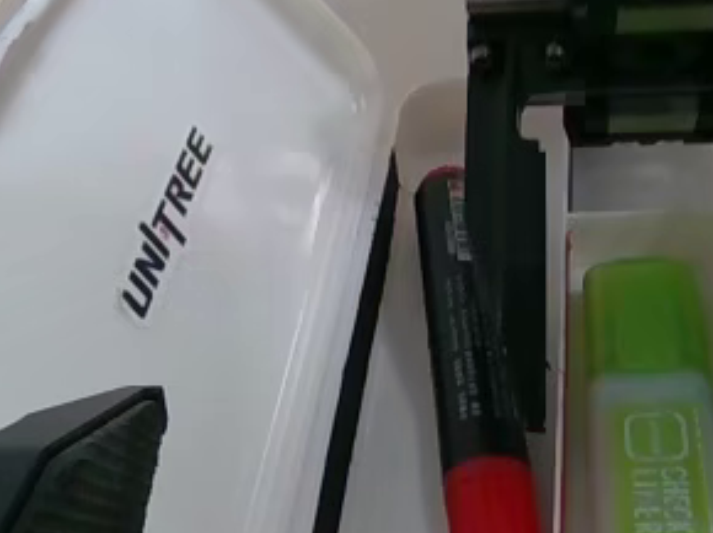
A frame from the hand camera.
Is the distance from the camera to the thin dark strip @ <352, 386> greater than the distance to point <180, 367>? yes
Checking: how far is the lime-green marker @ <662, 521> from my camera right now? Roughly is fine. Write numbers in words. seventeen centimetres
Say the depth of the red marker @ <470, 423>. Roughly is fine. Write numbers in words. twenty centimetres
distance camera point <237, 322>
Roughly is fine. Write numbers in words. twenty centimetres
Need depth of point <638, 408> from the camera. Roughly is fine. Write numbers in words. nineteen centimetres
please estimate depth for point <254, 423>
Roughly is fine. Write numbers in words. nineteen centimetres
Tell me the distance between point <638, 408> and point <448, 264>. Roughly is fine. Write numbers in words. six centimetres
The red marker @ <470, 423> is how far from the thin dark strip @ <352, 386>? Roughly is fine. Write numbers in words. four centimetres
